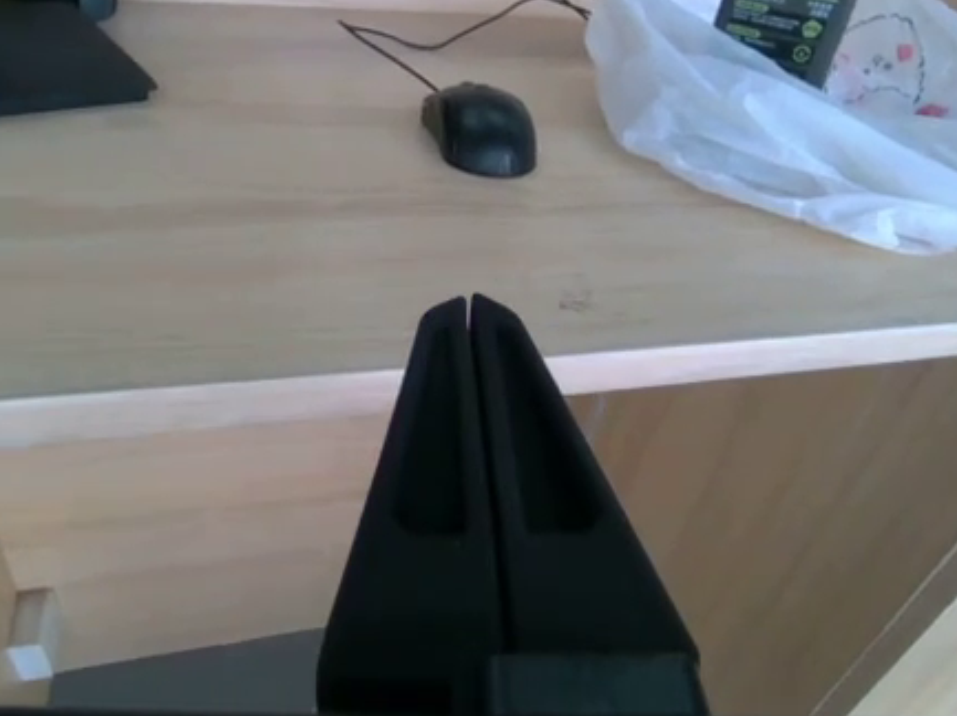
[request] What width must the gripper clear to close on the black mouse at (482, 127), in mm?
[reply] Around 58mm, I'd say.
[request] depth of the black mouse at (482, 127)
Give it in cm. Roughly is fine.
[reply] It's roughly 38cm from the lens.
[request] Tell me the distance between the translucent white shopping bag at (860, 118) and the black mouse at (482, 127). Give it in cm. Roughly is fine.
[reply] Roughly 18cm.
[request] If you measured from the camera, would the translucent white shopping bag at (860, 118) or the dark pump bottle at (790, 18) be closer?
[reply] It looks like the translucent white shopping bag is nearer.
